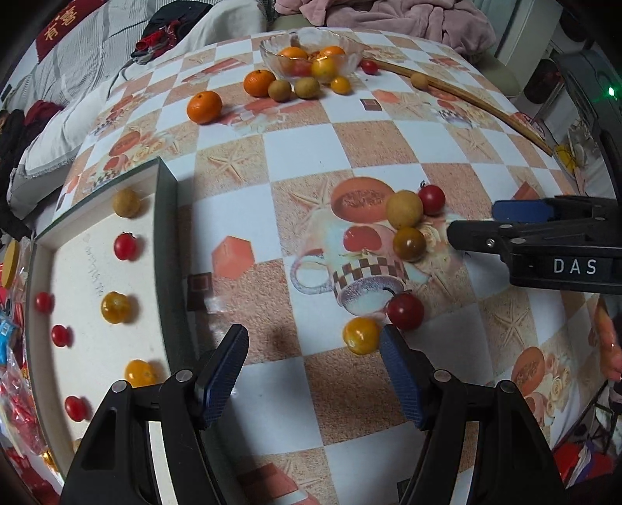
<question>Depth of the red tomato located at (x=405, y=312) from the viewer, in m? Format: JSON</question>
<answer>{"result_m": 0.128}</answer>
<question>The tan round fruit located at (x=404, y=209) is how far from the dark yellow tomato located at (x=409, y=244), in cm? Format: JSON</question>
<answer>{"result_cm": 2.3}</answer>
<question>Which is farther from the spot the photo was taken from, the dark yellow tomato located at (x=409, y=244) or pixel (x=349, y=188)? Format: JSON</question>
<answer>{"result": "pixel (x=349, y=188)"}</answer>
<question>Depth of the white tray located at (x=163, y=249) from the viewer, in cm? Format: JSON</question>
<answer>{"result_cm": 13.2}</answer>
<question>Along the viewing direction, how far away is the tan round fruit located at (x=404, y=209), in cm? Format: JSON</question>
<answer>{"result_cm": 14.5}</answer>
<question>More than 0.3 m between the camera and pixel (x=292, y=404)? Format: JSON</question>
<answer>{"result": false}</answer>
